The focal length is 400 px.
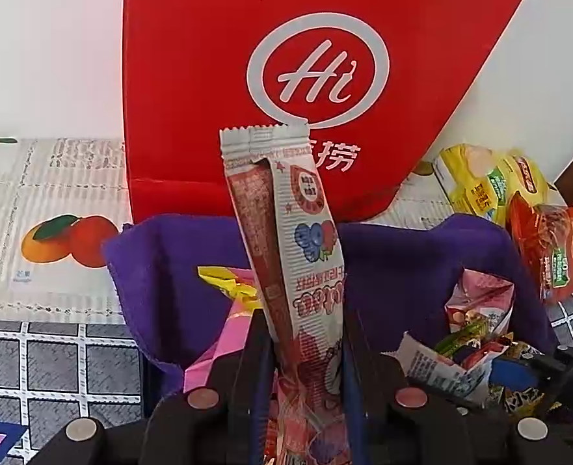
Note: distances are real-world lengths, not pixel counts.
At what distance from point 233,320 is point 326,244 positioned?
0.130 metres

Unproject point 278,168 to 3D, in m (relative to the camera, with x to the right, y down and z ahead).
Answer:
(-0.002, -0.015, 0.092)

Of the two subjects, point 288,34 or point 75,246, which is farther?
point 75,246

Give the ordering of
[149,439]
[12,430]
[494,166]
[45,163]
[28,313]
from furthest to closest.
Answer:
[494,166] → [45,163] → [28,313] → [12,430] → [149,439]

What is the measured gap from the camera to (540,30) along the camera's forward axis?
33.7 centimetres

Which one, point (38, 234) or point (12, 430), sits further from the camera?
point (38, 234)

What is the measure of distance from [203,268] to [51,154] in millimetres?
198

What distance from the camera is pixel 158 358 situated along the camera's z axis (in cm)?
21.5

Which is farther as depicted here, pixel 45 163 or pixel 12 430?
pixel 45 163

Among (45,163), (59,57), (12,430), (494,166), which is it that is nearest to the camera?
(12,430)

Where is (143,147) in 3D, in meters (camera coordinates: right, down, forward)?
(-0.094, -0.055, 0.246)

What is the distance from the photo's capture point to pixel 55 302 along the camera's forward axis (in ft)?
0.812

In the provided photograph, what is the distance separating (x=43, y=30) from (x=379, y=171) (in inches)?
11.78

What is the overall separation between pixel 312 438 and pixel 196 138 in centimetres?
19.8

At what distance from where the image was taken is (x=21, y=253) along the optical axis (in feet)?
0.854

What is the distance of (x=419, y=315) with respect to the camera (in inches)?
12.27

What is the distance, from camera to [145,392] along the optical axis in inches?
7.96

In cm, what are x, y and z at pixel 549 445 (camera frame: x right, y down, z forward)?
(5.0, 4.2, 5.6)

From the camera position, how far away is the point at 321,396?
10.2 cm

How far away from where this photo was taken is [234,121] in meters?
0.240

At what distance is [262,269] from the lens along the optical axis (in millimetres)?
92

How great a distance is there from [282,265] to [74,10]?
291mm

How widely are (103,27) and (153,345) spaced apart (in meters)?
0.245
